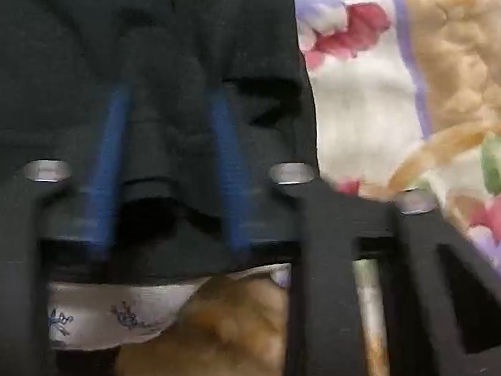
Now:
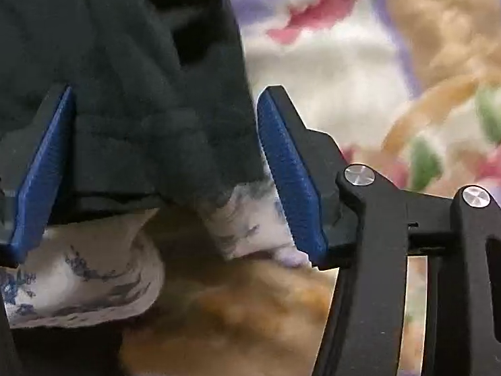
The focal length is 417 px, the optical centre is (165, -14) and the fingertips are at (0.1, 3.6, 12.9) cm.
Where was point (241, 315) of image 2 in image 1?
[234, 331]
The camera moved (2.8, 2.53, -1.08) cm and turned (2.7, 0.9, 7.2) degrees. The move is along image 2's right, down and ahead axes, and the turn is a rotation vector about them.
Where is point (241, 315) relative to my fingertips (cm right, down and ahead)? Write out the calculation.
Same point in image 1: (234, 331)
Lens distortion: too large to triangulate
Estimated depth ~ 25.1 cm
Right of the camera ~ 6.1 cm
Down from the camera ~ 26.3 cm
Offset = (right, down, depth) - fingertips = (6.1, 26.3, 25.1) - (0.1, 3.6, 12.9) = (6.0, 22.7, 12.2) cm
Between the fingers? no
